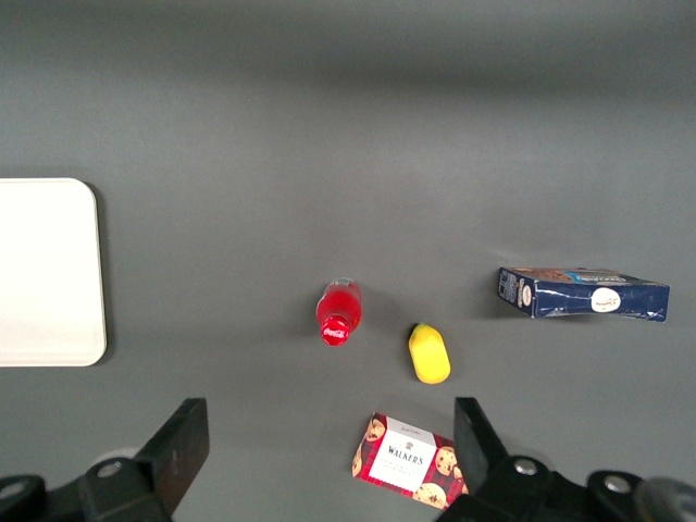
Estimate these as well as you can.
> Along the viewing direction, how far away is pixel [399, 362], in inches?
23.6 inches
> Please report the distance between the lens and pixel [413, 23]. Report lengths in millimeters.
548 millimeters
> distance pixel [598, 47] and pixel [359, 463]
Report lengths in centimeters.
65.0 centimeters
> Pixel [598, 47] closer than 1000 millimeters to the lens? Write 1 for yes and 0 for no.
1
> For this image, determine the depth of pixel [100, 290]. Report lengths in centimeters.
58.8 centimeters
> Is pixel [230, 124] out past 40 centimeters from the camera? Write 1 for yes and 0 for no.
1
